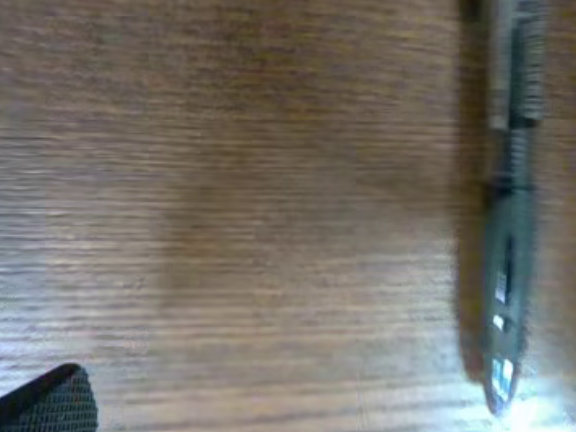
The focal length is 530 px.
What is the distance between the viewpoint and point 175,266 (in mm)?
120

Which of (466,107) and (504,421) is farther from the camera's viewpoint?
(504,421)

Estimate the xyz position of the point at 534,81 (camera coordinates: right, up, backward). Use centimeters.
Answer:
(5.2, 2.8, -10.5)

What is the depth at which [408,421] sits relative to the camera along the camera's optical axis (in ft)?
0.436

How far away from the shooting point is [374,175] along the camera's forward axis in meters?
0.114

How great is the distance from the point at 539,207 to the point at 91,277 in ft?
0.335

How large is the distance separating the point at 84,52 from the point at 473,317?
0.103 meters

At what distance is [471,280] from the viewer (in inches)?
4.79

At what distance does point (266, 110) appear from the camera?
0.110 metres

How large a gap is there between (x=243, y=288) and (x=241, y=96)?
4.3 cm

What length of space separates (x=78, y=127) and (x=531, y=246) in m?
0.101

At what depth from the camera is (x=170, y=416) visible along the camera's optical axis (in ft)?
0.429

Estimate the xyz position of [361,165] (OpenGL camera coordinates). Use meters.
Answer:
(0.016, 0.011, -0.114)

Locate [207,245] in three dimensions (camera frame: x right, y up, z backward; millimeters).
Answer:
(-17, -6, -119)

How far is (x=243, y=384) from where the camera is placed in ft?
0.422

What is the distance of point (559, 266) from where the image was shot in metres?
0.121

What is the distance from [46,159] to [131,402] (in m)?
0.059

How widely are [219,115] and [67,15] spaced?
0.110 ft

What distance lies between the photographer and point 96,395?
0.129 meters

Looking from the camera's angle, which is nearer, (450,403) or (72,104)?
(72,104)

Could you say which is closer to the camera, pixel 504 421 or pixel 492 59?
pixel 492 59
